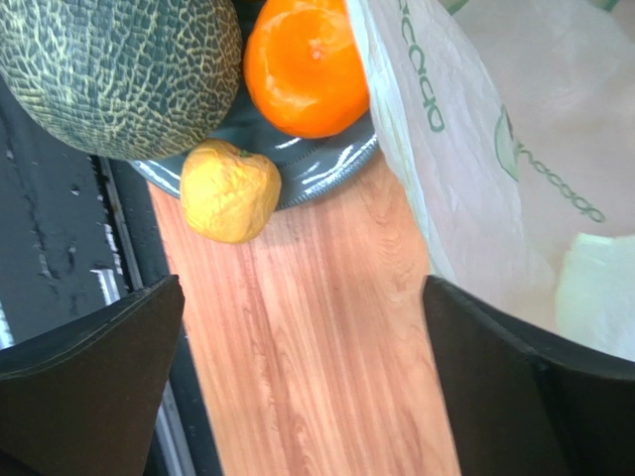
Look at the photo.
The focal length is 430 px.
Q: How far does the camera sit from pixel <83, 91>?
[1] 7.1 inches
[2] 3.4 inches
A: 1
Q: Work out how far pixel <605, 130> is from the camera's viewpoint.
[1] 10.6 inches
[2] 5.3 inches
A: 1
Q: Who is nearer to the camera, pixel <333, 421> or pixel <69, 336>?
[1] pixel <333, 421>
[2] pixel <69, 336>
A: 2
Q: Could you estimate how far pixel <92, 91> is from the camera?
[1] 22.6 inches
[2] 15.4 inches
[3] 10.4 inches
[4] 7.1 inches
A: 4
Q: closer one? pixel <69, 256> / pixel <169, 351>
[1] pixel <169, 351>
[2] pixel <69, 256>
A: 1
